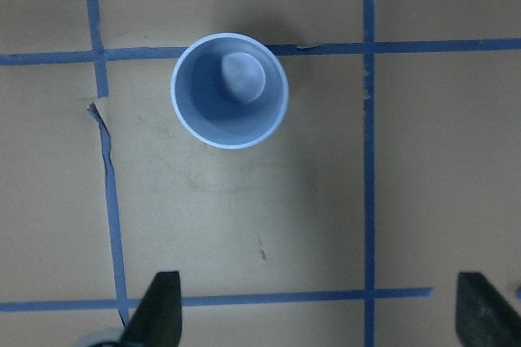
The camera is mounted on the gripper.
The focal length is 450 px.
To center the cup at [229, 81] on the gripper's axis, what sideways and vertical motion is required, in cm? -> left 6.0 cm and up 6.4 cm
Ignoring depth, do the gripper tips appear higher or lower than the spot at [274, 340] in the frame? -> higher
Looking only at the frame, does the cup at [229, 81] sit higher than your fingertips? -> yes
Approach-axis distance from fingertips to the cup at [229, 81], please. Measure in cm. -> 25.5 cm
